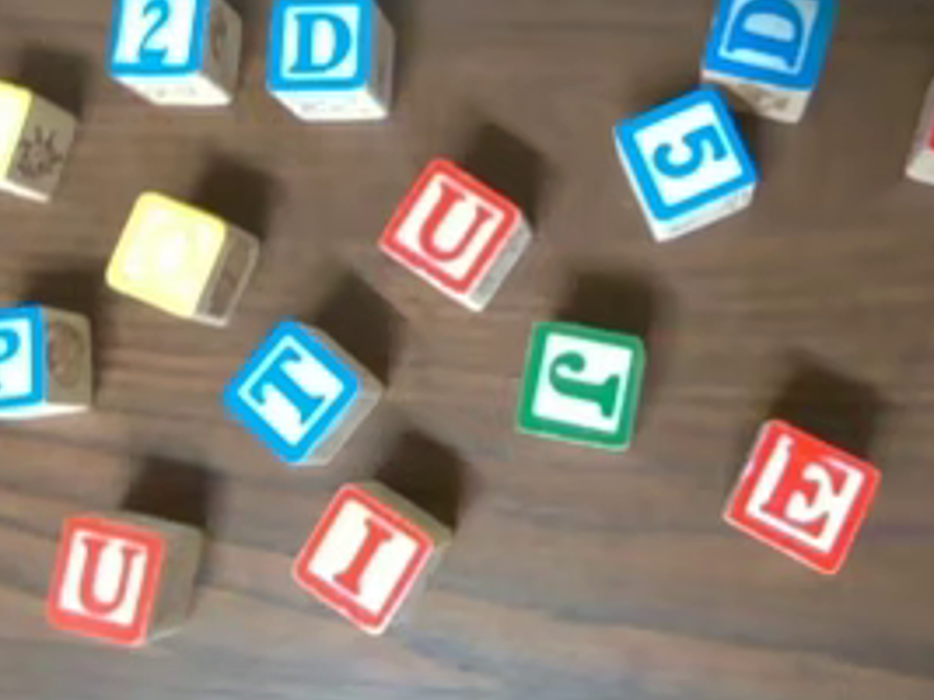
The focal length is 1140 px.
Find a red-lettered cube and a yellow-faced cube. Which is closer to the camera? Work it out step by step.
Red-lettered cube: at (806, 484), depth ≈ 28.8 cm
Yellow-faced cube: at (187, 257), depth ≈ 33.1 cm
Comparison: 28.8 < 33.1
Closer: red-lettered cube
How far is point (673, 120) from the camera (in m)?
0.310
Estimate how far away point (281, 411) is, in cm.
31.7
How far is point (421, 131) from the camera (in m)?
0.356
